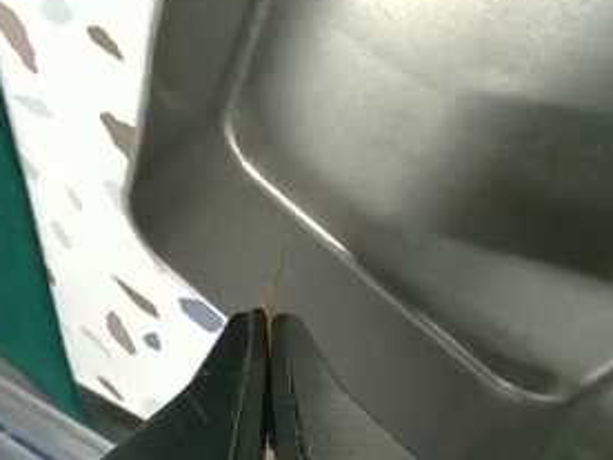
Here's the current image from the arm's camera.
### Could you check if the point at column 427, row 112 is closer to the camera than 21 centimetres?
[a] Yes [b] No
a

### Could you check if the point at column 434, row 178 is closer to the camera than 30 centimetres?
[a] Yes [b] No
a

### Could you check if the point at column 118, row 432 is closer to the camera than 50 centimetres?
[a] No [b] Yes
b

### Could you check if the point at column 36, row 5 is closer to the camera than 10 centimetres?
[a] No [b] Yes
a

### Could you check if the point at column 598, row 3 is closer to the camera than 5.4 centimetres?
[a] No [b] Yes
a

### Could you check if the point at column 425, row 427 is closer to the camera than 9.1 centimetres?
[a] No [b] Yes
a

